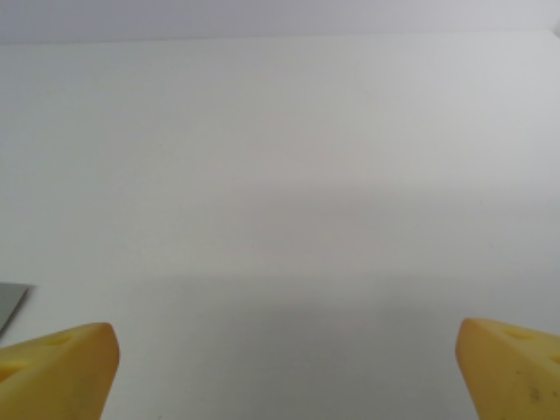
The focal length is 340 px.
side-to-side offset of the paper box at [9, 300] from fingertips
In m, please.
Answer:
Approximately 0.150 m to the left.
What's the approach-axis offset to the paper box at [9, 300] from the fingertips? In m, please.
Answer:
The paper box at [9, 300] is 0.075 m ahead.
